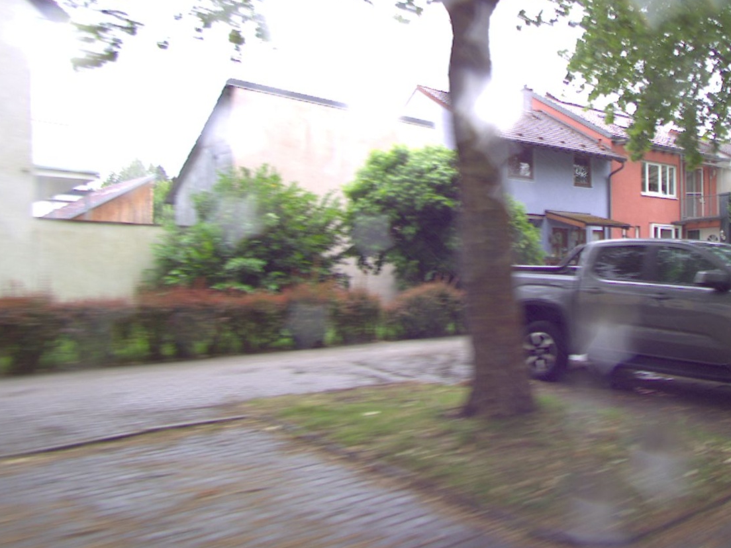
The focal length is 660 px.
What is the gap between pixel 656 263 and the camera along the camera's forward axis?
7277 millimetres

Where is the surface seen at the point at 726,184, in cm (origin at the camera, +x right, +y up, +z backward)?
(1772, 424, -3019)

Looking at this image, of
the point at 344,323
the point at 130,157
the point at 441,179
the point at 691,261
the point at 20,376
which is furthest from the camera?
the point at 130,157

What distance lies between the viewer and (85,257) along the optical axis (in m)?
16.0

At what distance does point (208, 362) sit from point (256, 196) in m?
6.81

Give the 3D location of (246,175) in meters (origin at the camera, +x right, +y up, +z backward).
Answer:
(-3.13, 2.56, -18.25)

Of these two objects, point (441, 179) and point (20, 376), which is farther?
point (441, 179)

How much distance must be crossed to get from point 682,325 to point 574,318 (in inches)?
57.6

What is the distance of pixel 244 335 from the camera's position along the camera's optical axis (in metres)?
11.2

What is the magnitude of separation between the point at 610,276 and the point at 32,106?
13.1 m

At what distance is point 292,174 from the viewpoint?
19085 mm

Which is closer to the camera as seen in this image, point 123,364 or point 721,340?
point 721,340

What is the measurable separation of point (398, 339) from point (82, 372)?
5311mm

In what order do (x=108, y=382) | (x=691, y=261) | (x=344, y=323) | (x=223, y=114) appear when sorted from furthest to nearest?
(x=223, y=114), (x=344, y=323), (x=108, y=382), (x=691, y=261)

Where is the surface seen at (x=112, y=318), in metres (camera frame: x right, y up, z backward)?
(-3.60, -0.61, -10.15)

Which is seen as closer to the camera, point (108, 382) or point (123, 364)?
point (108, 382)

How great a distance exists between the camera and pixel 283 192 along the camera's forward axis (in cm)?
1574

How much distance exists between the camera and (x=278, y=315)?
11.3m

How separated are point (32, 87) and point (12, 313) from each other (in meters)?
7.98

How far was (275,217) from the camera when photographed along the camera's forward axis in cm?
1513

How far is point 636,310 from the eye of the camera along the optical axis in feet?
24.0

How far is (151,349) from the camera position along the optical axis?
408 inches

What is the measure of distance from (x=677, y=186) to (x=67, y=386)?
27.3 m
